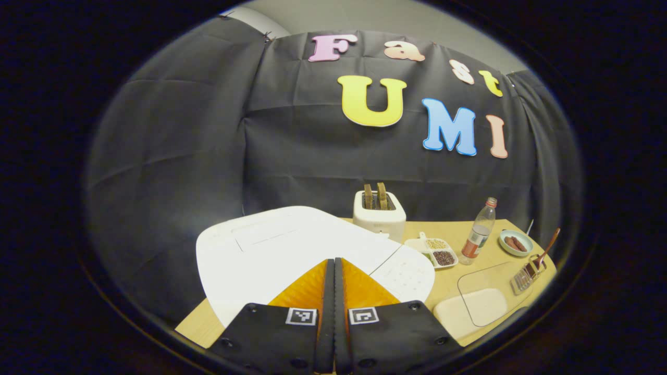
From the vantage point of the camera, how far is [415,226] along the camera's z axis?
0.66 metres

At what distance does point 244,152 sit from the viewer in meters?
0.83

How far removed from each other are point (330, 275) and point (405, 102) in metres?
0.86

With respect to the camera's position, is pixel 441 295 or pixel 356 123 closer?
pixel 441 295

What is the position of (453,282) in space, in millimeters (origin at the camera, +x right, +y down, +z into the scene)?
(314, 280, 288)

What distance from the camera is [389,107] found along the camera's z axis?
26.75 inches

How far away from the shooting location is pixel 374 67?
2.096ft

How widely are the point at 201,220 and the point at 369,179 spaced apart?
0.86 meters

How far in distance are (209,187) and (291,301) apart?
32.39 inches

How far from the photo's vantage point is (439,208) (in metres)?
0.76

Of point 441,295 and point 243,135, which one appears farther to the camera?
point 243,135

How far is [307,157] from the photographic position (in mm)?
784

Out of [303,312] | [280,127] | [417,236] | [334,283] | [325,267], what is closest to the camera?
[303,312]

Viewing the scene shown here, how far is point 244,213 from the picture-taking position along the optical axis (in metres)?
0.90

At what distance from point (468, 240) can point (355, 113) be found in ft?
2.42

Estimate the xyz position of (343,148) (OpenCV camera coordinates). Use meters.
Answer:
(0.041, -0.219, 0.756)

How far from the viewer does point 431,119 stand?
0.66 m
